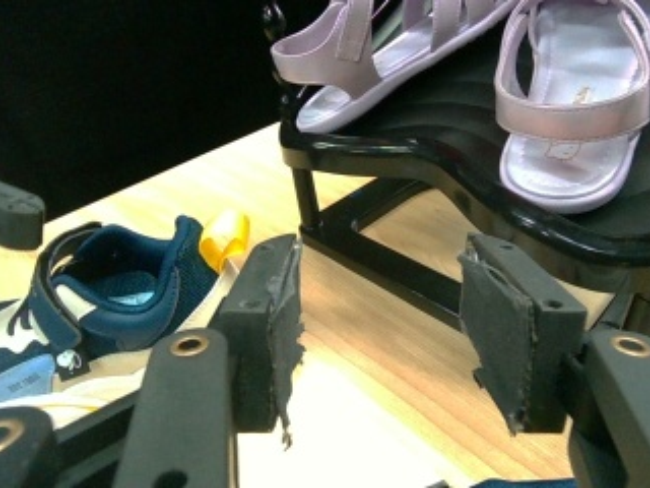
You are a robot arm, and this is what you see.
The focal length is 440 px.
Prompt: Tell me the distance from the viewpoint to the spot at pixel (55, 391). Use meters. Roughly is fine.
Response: 0.25 m

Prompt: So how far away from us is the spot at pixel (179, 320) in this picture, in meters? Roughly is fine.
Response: 0.23 m

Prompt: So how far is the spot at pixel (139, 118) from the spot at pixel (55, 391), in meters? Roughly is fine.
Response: 0.98 m

